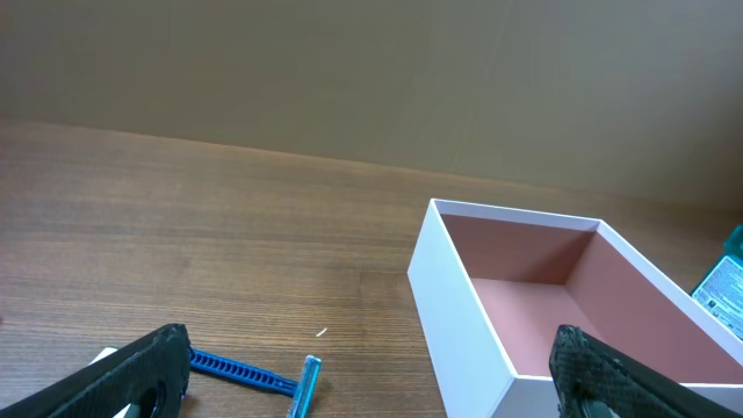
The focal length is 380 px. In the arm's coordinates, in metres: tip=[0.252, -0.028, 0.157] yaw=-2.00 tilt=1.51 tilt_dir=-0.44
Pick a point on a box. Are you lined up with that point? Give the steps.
Box: at (464, 337)
Going straight down, the gripper lands: below the picture
Offset right in the picture ≈ 0.087 m
Offset up in the picture ≈ 0.112 m
Picture right, in the arm's axes = (cos(yaw), sin(yaw)) = (cos(-2.00), sin(-2.00)) = (-0.416, -0.909)
Picture up, in the arm's axes = (-sin(yaw), cos(yaw)) = (0.909, -0.416)
Move = offset right · picture right + offset up · picture up = 0.087 · (-0.416, -0.909) + 0.112 · (0.909, -0.416) = (0.066, -0.126) m
New position = tip + move = (0.252, -0.028) + (0.066, -0.126) = (0.318, -0.154) m
Distance to move = √(0.066² + (-0.126)²) = 0.142 m
Lined up (within 0.02 m)? 0.142 ≥ 0.02, so no
